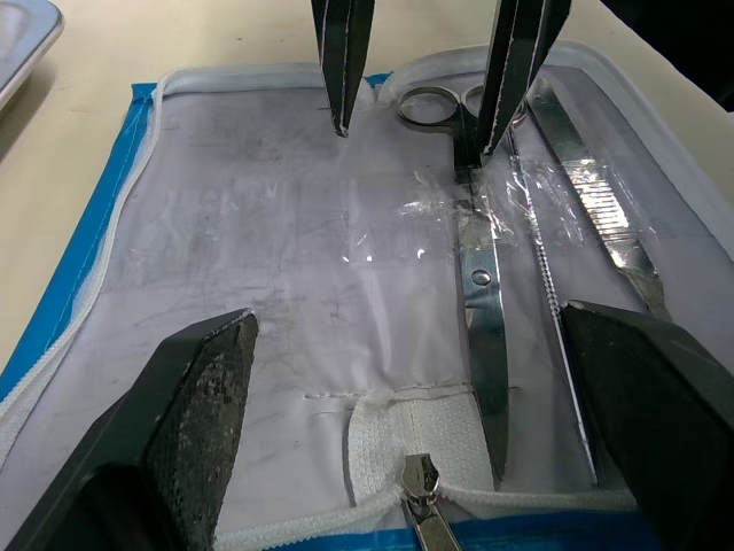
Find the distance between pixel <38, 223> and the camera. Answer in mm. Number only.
143
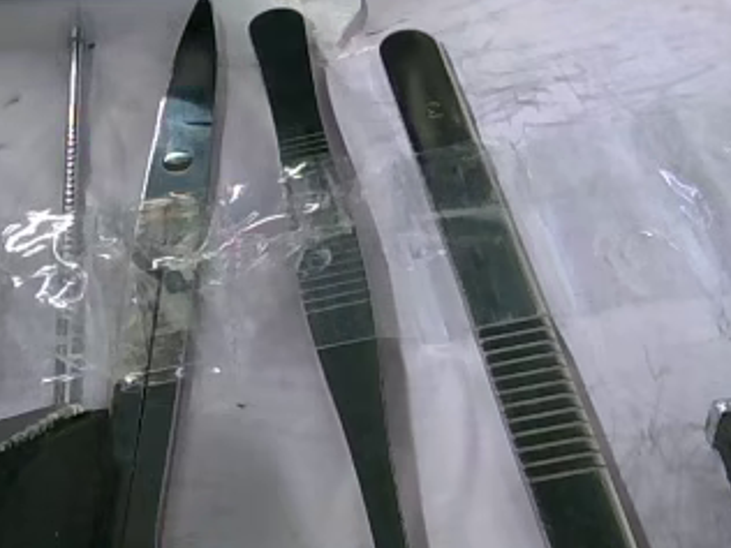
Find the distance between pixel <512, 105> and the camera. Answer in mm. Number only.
142
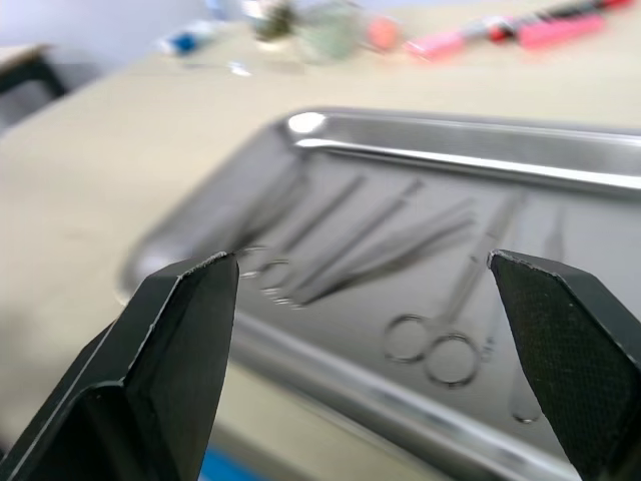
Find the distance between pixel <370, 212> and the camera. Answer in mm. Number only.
263
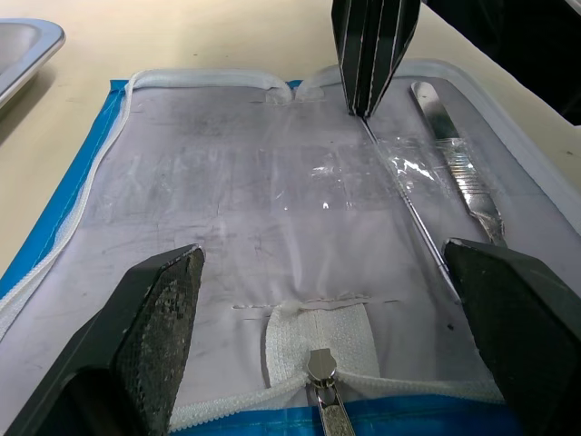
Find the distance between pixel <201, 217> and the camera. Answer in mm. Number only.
120
